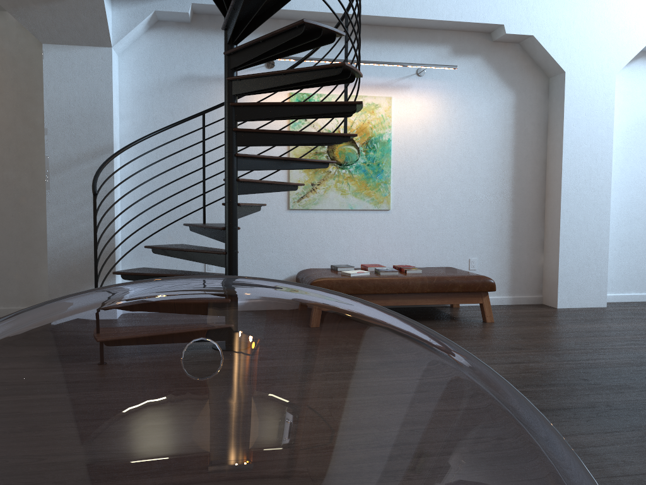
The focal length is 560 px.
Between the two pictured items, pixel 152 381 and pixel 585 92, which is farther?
pixel 585 92

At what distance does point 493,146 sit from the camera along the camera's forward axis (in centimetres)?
619

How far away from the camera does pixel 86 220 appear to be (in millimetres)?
5220

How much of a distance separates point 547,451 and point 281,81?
3830mm

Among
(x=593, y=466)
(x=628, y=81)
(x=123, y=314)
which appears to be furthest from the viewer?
(x=628, y=81)

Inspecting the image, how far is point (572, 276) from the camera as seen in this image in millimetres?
6127

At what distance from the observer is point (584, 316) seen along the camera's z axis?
5.70 metres

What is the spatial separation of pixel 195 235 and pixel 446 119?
9.69 ft

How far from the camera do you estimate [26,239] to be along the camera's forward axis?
5421 mm

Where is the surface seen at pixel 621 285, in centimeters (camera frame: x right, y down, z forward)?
(350, 51, 658)

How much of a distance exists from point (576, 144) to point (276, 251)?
3.43m

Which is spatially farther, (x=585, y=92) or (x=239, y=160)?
(x=585, y=92)

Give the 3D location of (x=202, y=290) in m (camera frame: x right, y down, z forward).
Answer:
(-0.12, 0.05, 0.55)

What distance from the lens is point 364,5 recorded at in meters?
5.54

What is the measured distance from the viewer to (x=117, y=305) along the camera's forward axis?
0.52m

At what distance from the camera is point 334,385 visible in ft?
1.76

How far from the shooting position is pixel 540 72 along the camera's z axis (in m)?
6.23

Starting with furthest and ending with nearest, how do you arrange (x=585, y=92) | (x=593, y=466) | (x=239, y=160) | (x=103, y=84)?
(x=585, y=92) > (x=103, y=84) > (x=239, y=160) > (x=593, y=466)

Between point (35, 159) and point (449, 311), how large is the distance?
14.5ft

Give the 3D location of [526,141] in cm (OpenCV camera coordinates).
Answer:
(227, -113, 625)

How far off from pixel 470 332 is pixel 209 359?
7.51 ft

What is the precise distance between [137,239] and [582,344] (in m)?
4.18
